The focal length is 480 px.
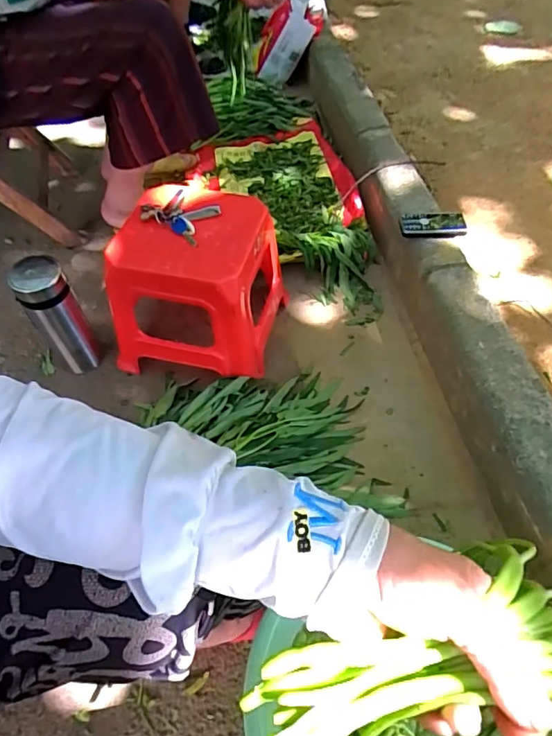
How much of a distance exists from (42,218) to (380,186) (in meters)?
0.72

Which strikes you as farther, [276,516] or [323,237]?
[323,237]

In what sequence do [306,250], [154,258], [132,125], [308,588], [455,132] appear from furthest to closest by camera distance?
1. [455,132]
2. [306,250]
3. [132,125]
4. [154,258]
5. [308,588]

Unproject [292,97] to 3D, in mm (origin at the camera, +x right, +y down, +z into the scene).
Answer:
(52, -825, 1493)

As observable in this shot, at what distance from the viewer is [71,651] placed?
0.28 metres

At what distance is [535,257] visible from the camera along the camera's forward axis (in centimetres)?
98.2

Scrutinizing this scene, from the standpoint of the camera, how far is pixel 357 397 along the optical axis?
875 mm

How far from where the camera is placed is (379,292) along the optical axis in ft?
3.41

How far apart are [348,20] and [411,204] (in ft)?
3.65

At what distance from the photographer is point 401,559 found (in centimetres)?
23.0

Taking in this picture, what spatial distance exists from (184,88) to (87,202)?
0.48 metres

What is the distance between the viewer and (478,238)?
102.0 centimetres

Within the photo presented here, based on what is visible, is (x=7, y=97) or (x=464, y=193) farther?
(x=464, y=193)

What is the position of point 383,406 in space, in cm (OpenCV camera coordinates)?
(19.2, 6.9, 86.3)

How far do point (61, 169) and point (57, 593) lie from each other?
1251 millimetres

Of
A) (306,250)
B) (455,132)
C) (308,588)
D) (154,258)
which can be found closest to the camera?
(308,588)

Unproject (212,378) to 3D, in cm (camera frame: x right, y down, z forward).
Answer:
(-11.2, 1.9, 85.6)

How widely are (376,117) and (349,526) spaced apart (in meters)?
1.20

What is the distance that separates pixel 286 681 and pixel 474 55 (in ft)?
6.01

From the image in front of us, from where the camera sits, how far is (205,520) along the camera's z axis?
24.1 centimetres

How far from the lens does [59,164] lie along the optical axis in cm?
124.3

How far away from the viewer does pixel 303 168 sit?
1252 millimetres

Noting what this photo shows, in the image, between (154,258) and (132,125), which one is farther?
(132,125)
